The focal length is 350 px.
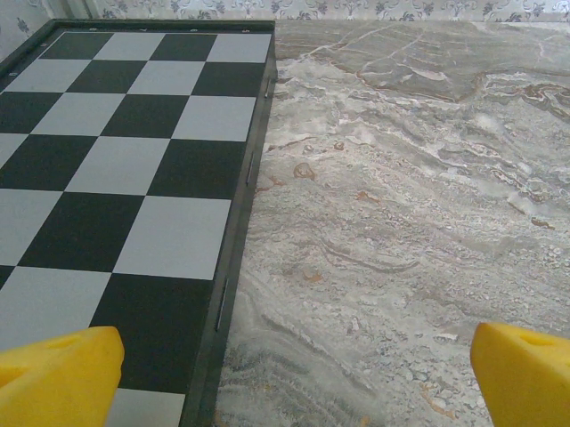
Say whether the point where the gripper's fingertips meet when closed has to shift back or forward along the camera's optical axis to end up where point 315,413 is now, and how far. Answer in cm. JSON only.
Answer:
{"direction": "forward", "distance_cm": 4.7}

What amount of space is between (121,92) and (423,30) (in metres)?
0.287

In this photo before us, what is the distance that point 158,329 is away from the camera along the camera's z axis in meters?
0.122

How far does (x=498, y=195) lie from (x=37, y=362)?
0.228 m

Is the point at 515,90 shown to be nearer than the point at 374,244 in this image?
No

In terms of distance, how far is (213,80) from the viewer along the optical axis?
0.219 meters

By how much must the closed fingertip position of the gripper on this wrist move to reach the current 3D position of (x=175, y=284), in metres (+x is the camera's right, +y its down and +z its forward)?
(-0.045, -0.008, 0.040)

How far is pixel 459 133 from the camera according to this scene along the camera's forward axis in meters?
0.243

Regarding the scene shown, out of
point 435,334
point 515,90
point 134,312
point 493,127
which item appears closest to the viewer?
point 134,312

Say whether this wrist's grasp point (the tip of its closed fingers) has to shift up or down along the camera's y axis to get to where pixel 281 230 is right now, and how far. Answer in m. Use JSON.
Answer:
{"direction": "up", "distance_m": 0.026}

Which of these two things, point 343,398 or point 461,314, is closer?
point 343,398

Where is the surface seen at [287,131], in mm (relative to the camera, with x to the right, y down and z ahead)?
(-2, -59, 249)

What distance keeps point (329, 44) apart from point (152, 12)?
0.712 feet

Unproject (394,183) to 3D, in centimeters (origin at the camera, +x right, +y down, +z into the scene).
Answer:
(6.5, -1.9, 21.6)

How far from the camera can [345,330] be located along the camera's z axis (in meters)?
0.161

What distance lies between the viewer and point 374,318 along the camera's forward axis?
0.537 feet

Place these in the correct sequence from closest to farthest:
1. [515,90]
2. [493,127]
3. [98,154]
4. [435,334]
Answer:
[435,334]
[98,154]
[493,127]
[515,90]

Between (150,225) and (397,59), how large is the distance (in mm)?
263

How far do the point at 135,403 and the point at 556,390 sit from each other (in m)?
0.109

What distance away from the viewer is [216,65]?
230 millimetres

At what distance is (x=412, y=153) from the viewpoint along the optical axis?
0.232 metres

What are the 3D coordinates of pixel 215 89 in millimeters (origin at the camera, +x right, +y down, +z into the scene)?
(-45, -76, 212)

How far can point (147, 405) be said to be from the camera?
0.107 meters

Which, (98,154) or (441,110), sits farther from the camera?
(441,110)

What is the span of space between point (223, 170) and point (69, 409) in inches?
4.55

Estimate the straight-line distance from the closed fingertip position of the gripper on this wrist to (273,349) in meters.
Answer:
0.069

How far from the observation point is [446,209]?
0.202 metres
